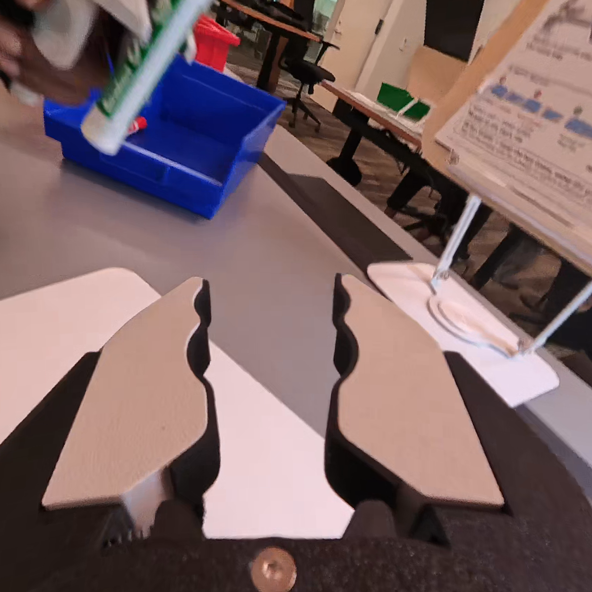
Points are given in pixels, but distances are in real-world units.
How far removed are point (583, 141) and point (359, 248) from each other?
0.866 ft

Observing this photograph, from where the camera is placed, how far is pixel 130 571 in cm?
4.7

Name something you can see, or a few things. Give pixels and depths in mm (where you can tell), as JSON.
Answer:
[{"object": "red marker", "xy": [139, 124]}, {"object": "paper stand", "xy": [473, 332], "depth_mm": 466}, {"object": "tabletop", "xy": [65, 224], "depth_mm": 343}, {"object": "blue plastic bin", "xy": [193, 155], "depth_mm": 576}]

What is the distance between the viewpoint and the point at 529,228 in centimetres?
37.6

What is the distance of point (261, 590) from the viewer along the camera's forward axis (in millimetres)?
48

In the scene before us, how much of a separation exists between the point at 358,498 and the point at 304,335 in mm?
284

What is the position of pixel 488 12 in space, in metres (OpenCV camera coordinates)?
(2.129, -3.161, 4.482)

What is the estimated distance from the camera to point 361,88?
16.745 feet

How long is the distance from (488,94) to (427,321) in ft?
0.814

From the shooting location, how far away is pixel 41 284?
10.96 inches

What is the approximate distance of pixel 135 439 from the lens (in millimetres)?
69

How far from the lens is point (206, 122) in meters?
0.645

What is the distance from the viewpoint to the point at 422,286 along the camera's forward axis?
524mm

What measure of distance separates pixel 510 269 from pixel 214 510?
96.74 inches

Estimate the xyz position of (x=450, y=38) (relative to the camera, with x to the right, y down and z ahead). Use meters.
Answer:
(0.704, -1.184, 1.831)
